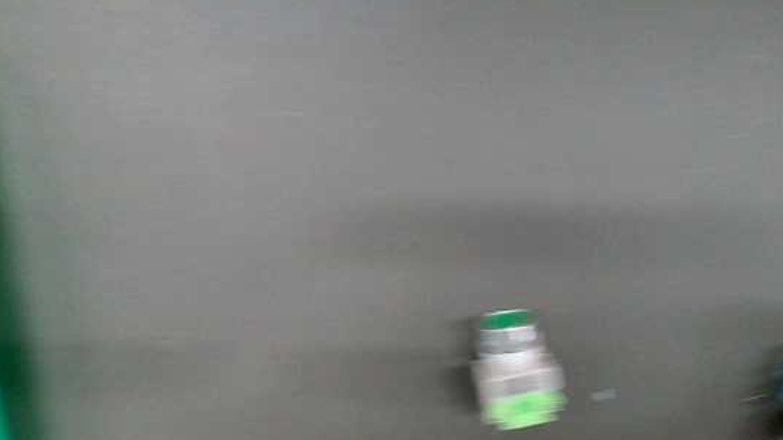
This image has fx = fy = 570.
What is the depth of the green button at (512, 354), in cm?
32.4
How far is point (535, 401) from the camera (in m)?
0.322
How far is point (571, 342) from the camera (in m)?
0.341
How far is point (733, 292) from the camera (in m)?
0.331
